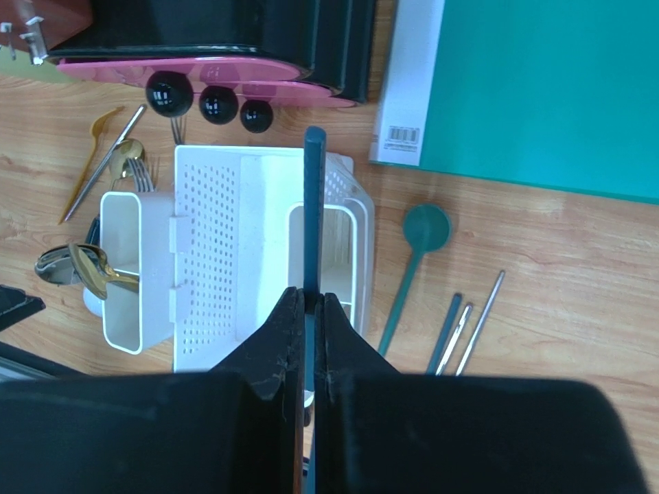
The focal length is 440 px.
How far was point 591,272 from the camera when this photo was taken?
355 millimetres

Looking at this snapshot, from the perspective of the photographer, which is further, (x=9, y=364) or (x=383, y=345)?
(x=9, y=364)

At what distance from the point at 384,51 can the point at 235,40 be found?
187 millimetres

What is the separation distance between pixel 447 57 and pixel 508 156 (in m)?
0.09

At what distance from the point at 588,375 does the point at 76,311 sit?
0.57m

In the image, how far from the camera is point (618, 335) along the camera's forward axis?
0.35 metres

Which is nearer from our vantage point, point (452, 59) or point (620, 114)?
point (620, 114)

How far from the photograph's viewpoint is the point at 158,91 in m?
0.28

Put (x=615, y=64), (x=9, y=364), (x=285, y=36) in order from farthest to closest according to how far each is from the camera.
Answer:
(x=9, y=364) > (x=615, y=64) > (x=285, y=36)

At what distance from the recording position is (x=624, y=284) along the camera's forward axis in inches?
13.72

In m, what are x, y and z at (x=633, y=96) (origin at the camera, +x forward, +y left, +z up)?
(0.314, -0.213, 0.106)

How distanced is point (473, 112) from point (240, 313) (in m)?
0.29

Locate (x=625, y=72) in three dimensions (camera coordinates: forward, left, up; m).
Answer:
(0.314, -0.207, 0.122)

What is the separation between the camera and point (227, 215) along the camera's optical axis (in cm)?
43.0

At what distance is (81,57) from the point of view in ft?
0.90

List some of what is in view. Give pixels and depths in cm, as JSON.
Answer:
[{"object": "teal spoon", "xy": [417, 248], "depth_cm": 39.2}, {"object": "dark teal chopstick", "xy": [313, 206], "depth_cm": 10.4}]

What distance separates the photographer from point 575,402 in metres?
0.03

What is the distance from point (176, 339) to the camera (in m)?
0.38
